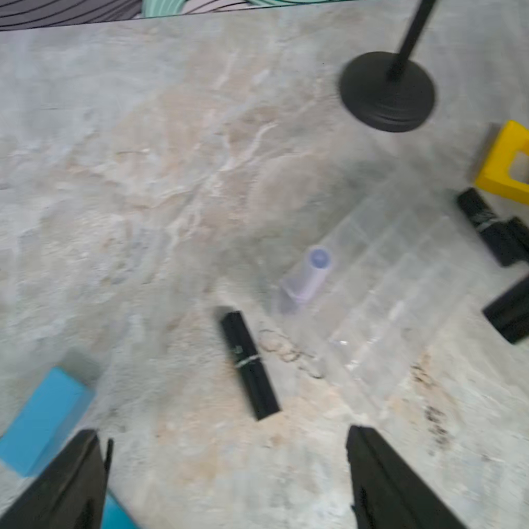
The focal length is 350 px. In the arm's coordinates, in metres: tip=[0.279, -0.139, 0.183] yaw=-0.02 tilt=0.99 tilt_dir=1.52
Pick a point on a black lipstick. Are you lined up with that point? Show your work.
Black lipstick: pixel (249, 363)
Going straight down, the gripper lands at: (215, 454)
Gap right in the image ~ 0.024 m
Gap up in the image ~ 0.055 m
Image right, in the arm's axes = (cos(yaw), sin(yaw)) = (cos(-0.02), sin(-0.02)) = (1.000, -0.020)
Image up, in the arm's axes = (-sin(yaw), cos(yaw)) = (0.020, 1.000)
Move = gap right * image right + gap up * image up = 0.024 * (1.000, -0.020) + 0.055 * (0.020, 1.000) = (0.025, 0.055) m
New position = tip + move = (0.279, -0.139) + (0.025, 0.055) = (0.304, -0.084) m
Length of the move = sqrt(0.025**2 + 0.055**2) = 0.060 m
Lined up (within 0.02 m)? 0.060 >= 0.02, so no
